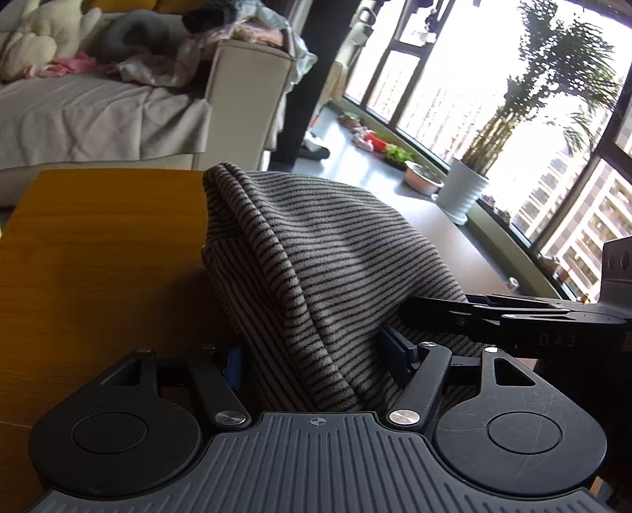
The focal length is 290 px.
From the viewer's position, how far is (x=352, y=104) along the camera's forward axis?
3362mm

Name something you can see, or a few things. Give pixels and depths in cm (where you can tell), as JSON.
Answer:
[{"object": "pale bowl", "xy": [423, 178], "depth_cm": 216.6}, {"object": "white ribbed pot", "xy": [462, 190], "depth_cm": 181.9}, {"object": "tall green plant", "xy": [553, 79]}]

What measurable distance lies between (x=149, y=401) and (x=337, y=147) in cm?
250.7

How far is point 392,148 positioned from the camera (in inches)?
99.18

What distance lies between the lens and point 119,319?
0.156 m

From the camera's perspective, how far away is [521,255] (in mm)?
1710

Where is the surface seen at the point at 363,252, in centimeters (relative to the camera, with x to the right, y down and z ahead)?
(2.4, -0.4, 15.4)

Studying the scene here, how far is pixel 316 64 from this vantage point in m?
1.242

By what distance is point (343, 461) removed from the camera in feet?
0.159

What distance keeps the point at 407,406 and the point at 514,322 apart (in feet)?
0.317

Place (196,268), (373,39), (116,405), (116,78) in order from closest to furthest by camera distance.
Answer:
(116,405) < (196,268) < (116,78) < (373,39)

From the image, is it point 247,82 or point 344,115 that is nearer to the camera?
point 247,82

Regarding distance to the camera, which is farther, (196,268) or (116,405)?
(196,268)

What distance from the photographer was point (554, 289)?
57.22 inches

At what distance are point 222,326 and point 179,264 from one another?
0.208 feet

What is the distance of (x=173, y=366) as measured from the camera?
3.38 inches

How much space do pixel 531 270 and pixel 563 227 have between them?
39.4cm

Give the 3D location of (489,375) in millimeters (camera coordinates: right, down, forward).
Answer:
(50, 34, 71)
